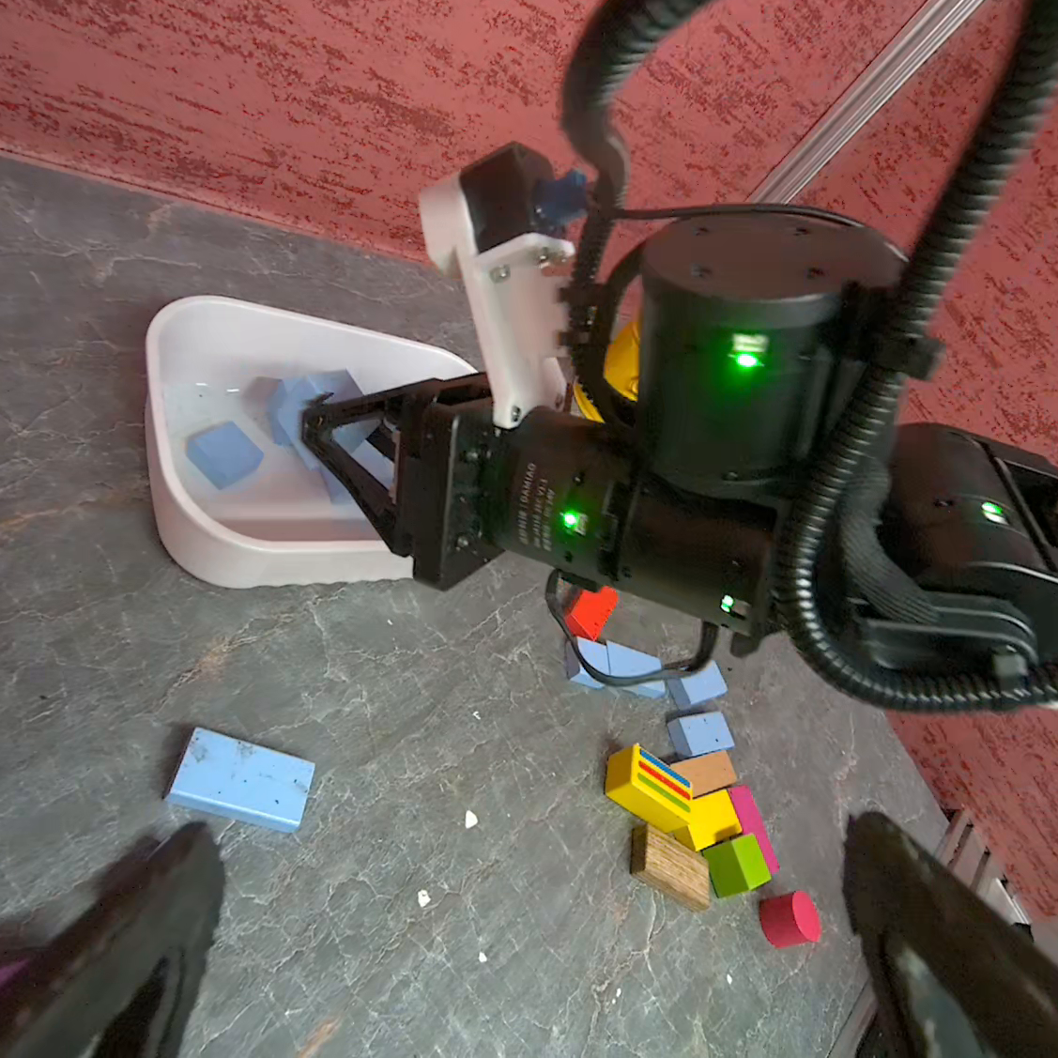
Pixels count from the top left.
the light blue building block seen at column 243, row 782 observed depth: 11.7 in
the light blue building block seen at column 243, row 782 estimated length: 2.3 in
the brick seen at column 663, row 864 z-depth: 16.6 in
